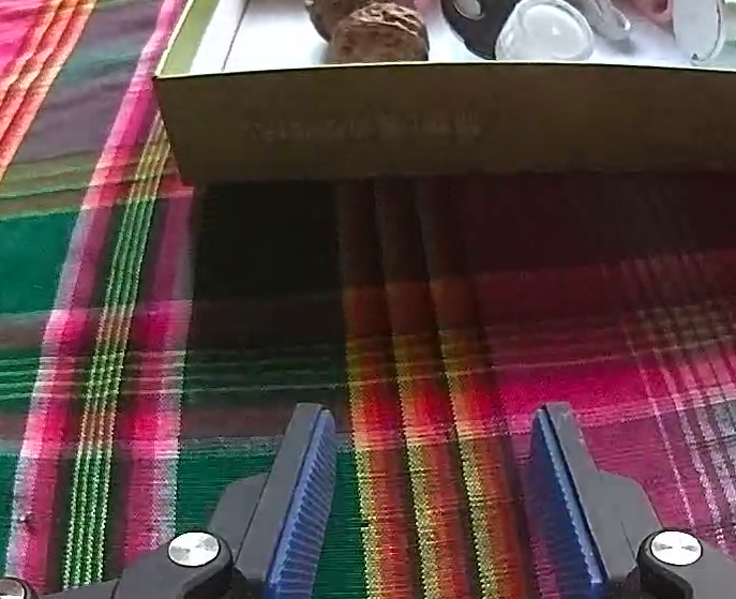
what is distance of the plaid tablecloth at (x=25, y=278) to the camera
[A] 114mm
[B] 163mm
[B]
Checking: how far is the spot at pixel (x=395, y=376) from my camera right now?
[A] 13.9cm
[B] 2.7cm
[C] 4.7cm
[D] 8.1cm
[A]
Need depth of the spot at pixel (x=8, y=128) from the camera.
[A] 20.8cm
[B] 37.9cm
[A]
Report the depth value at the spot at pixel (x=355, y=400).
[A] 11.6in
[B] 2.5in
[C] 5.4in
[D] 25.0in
[C]
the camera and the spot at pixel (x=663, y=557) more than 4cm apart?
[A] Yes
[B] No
[A]
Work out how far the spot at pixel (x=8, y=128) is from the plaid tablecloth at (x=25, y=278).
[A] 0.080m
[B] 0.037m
[A]
